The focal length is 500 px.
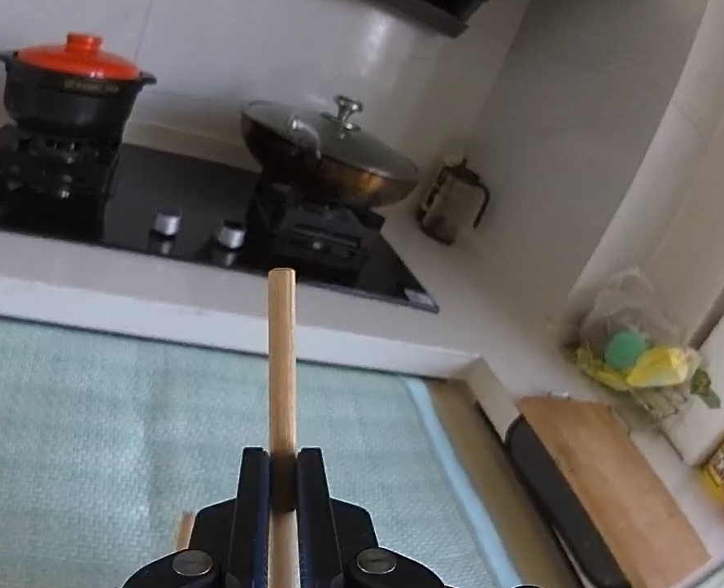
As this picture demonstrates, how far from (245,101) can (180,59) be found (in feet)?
0.54

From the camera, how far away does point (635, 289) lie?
2.805 feet

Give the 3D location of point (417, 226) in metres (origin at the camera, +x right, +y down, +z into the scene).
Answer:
(0.131, -0.157, 1.162)

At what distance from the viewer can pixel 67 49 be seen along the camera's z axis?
56.5 cm

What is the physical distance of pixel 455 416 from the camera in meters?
0.67

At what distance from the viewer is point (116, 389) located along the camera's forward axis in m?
0.45

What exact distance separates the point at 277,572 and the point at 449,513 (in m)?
0.45

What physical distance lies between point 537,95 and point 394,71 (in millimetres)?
319

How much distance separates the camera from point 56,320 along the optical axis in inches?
18.27

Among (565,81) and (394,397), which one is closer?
(394,397)

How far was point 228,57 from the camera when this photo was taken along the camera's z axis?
0.91m

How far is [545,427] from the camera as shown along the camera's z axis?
0.60m

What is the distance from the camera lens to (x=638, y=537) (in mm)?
476

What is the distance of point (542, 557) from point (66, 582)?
50.0cm

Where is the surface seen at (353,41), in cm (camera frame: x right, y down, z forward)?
(0.0, -53.7, 97.9)

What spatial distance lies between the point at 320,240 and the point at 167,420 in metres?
0.42

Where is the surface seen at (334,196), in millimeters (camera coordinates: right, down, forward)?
(-38, -146, 744)

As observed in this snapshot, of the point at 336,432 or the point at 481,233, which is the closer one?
the point at 336,432

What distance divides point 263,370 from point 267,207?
1.111ft

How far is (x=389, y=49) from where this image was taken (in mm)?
1015

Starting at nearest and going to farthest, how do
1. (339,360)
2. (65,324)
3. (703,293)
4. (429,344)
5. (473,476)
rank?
1. (65,324)
2. (473,476)
3. (339,360)
4. (429,344)
5. (703,293)

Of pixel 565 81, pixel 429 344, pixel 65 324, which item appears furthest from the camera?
pixel 565 81

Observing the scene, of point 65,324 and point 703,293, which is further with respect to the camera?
point 703,293
